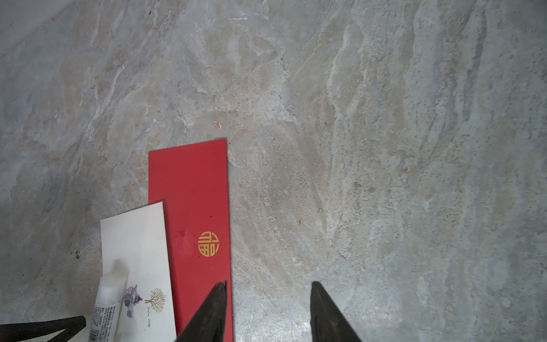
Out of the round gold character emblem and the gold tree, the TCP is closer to the round gold character emblem.
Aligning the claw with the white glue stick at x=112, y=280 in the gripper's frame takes 0.187 metres left and 0.121 metres down.
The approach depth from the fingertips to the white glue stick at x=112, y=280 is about 0.104 metres.
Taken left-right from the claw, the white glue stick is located 0.187 metres left.
